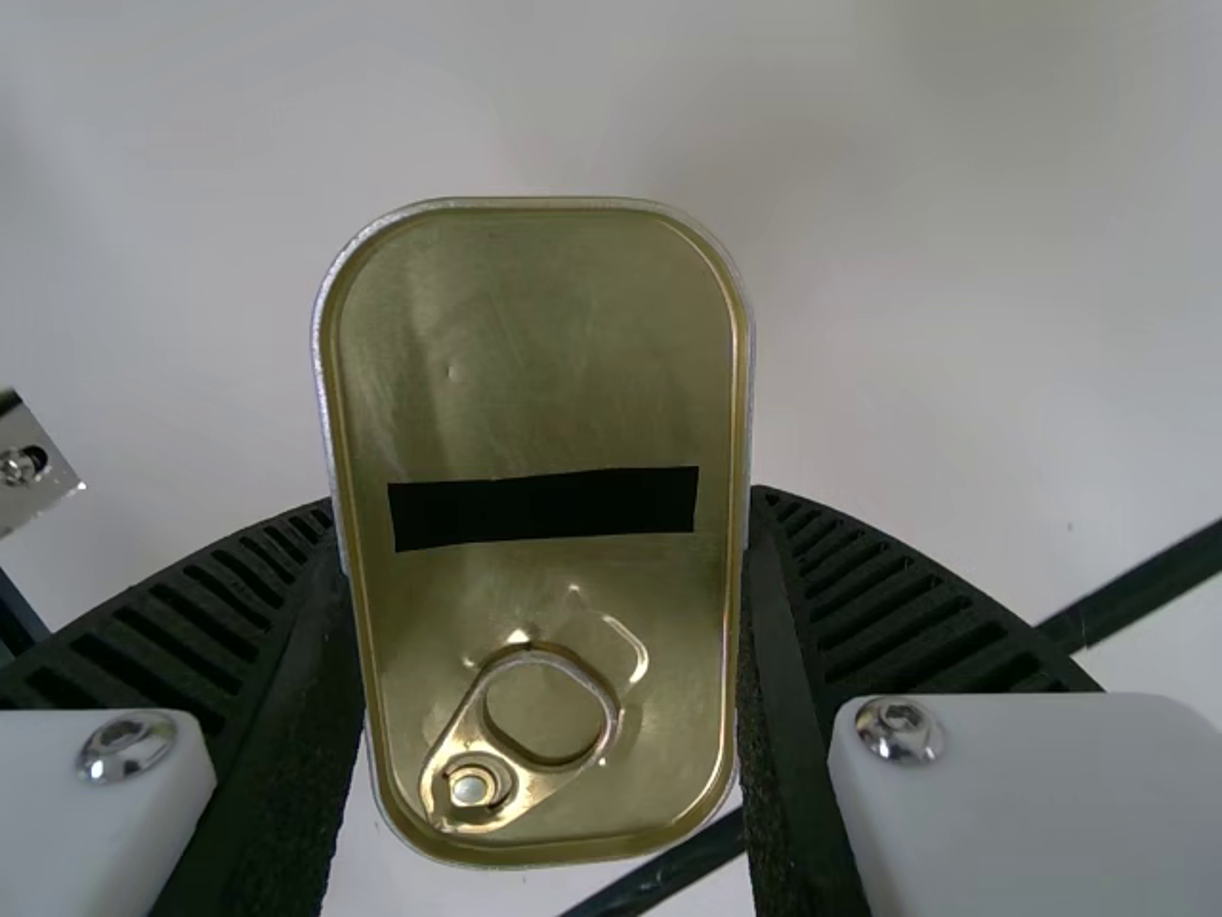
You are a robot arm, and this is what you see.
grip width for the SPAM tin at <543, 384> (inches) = 2
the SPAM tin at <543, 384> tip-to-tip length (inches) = 4
